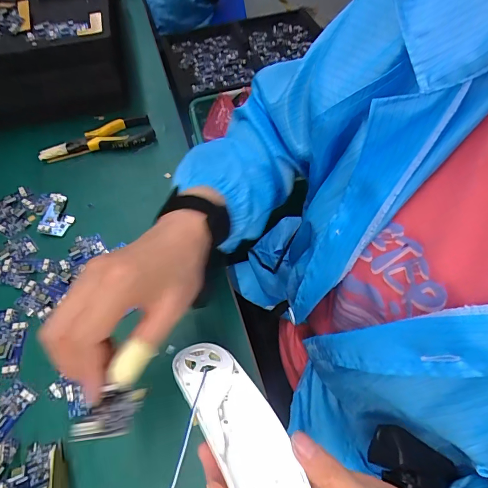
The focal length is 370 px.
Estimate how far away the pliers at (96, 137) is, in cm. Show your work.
Opposite edges: (38, 152), (155, 133)
Physical span across the view ~ 17.4 cm
Span in pixels = sqrt((155 - 38)**2 + (152 - 133)**2) = 119 px
Distance = focal length * physical span / span in pixels = 370 * 17.4 / 119 = 54.1 cm
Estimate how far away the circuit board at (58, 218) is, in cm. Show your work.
Opposite edges: (66, 196), (51, 236)
Physical span across the view ~ 5.4 cm
Span in pixels = sqrt((66 - 51)**2 + (236 - 196)**2) = 43 px
Distance = focal length * physical span / span in pixels = 370 * 5.4 / 43 = 46.5 cm
